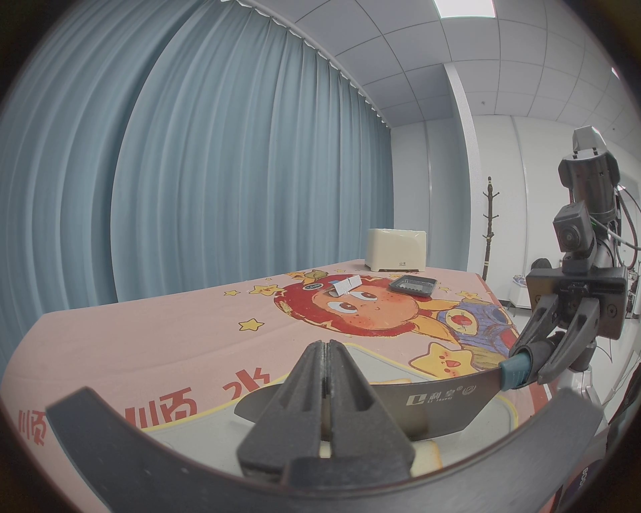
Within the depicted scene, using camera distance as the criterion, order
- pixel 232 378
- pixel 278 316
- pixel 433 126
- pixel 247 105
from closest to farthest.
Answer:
pixel 232 378
pixel 278 316
pixel 247 105
pixel 433 126

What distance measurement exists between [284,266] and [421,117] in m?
3.182

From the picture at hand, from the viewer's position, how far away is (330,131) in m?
1.386

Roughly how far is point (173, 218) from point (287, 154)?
0.827 m

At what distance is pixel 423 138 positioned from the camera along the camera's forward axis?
2.285m

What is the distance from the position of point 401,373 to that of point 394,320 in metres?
0.125

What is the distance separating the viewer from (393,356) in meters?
0.171

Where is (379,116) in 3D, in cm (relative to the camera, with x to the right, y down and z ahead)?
(97.8, -227.7, 229.2)

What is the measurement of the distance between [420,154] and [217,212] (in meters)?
3.068

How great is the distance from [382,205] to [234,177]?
82.79 inches

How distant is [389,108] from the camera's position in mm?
2070

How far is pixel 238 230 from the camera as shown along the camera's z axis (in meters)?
0.900

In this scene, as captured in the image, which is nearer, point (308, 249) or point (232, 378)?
point (232, 378)

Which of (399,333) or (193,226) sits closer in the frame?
(399,333)

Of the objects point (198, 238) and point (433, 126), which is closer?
point (198, 238)

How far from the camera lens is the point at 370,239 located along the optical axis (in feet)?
2.140

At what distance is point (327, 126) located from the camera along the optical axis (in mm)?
1358

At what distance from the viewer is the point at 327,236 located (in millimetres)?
1460

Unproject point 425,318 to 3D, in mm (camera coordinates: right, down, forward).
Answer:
(180, 107, 257)

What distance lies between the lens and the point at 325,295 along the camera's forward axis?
1.234ft

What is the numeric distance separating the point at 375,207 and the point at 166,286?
227.6 centimetres

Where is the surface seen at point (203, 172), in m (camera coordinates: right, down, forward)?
(-0.574, -0.410, 0.710)

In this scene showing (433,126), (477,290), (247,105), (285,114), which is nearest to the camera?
(477,290)
